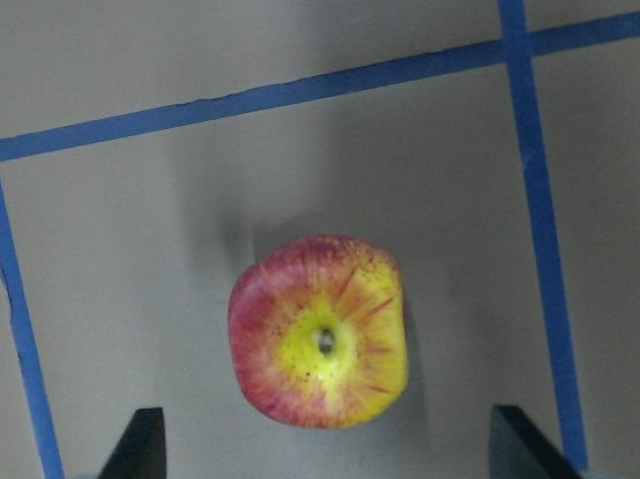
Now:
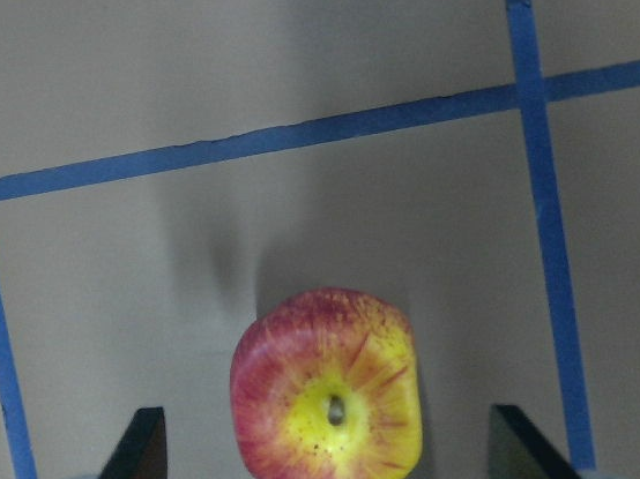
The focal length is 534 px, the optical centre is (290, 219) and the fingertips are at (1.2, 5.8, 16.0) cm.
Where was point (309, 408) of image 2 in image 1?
[301, 338]
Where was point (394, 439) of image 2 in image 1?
[380, 364]
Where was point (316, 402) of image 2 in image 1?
[308, 333]
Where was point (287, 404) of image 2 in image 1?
[280, 334]
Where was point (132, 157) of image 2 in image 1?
[137, 116]
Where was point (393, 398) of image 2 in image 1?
[379, 327]
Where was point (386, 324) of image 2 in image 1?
[373, 262]
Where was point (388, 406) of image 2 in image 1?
[374, 334]
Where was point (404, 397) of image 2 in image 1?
[390, 326]
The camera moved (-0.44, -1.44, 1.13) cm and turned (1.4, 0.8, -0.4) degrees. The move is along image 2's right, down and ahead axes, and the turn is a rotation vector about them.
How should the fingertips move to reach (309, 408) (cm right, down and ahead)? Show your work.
Same point in image 1: (301, 338)
Lens distortion: small
Without the rotation = (301, 338) rotated by (-1.4, -0.8, 0.4) degrees = (293, 352)
Parallax in y = 352 - 408 = -56 px
Pixels from centre = 352 - 219 = 133 px
Depth = (focal length * move down - pixels from centre * move ahead) / parallax = (534 * (-1.44) - 133 * 1.13) / (-56) = (-768.96 - 150.29) / (-56) = -919.25 / (-56) = 16.4 cm
Right of the camera = (x - centre x) * depth / focal length = (309 - 290) * 16.4 / 534 = 0.6 cm
Down from the camera = (y - centre y) * depth / focal length = (408 - 219) * 16.4 / 534 = 5.8 cm
From the fingertips = (right, down, depth) - fingertips = (0.6, 5.8, 16.4) - (1.2, 5.8, 16.0) = (-0.6, 0.0, 0.4) cm
If I closed now, would that point be between the fingertips? yes
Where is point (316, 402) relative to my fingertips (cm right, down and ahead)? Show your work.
Same point in image 1: (308, 333)
Lens distortion: small
Without the rotation = (308, 333) rotated by (-1.4, -0.8, 0.4) degrees = (300, 347)
Parallax in y = 347 - 402 = -55 px
Pixels from centre = 347 - 219 = 128 px
Depth = (focal length * move down - pixels from centre * move ahead) / parallax = (534 * (-1.44) - 128 * 1.13) / (-55) = (-768.96 - 144.64) / (-55) = -913.6 / (-55) = 16.6 cm
Right of the camera = (x - centre x) * depth / focal length = (316 - 290) * 16.6 / 534 = 0.8 cm
Down from the camera = (y - centre y) * depth / focal length = (402 - 219) * 16.6 / 534 = 5.7 cm
From the fingertips = (right, down, depth) - fingertips = (0.8, 5.7, 16.6) - (1.2, 5.8, 16.0) = (-0.4, -0.1, 0.6) cm
If I closed now, would that point be between the fingertips? maybe
